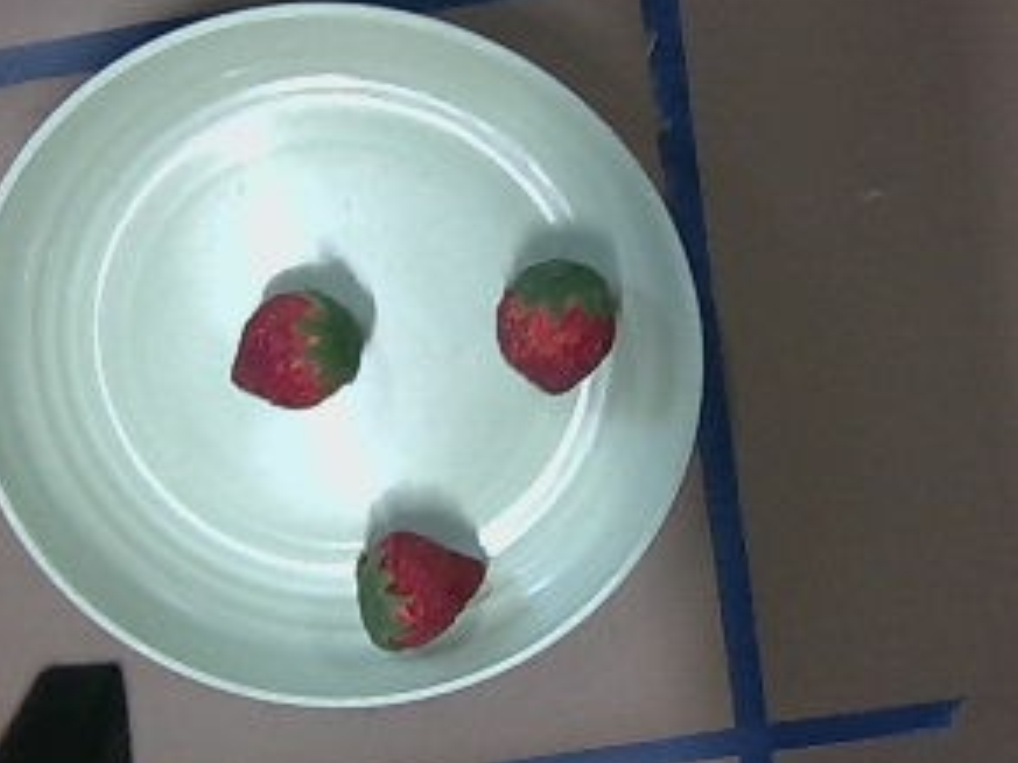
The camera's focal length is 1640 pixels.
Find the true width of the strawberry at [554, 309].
roughly 33 millimeters
